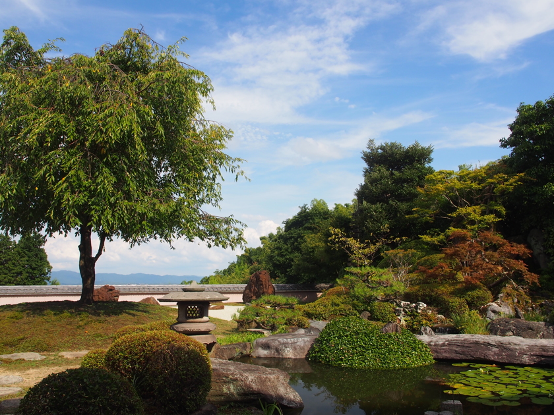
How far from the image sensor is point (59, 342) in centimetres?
870

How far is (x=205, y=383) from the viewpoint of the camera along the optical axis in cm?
459

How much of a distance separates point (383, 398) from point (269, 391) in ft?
6.20

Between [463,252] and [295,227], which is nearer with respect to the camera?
[463,252]

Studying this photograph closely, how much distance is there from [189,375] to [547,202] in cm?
1506

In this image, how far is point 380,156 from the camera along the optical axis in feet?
75.2

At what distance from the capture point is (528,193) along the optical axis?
1537 centimetres

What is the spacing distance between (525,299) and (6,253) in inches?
986

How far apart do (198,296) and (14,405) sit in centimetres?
338

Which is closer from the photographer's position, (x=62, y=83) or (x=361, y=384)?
(x=361, y=384)

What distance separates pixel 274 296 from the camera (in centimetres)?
1366

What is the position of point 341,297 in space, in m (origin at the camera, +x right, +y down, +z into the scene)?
(2.08, 2.92, 13.48)

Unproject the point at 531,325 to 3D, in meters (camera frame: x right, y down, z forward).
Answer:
(5.87, 2.73, 9.76)

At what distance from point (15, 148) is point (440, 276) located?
1204 centimetres

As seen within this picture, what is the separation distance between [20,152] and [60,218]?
71.5 inches

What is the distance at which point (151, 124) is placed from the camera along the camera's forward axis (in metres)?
10.2

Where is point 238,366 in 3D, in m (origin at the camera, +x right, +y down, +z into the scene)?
(-0.53, 2.18, 5.65)

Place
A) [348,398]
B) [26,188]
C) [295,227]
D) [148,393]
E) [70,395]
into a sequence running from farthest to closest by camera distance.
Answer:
[295,227] > [26,188] > [348,398] > [148,393] > [70,395]

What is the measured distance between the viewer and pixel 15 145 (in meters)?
9.21

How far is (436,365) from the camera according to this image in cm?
836

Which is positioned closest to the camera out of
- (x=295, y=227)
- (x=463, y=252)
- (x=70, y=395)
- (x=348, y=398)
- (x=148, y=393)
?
(x=70, y=395)

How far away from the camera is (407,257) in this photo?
16.1 metres

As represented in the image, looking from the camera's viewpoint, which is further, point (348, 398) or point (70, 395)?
point (348, 398)
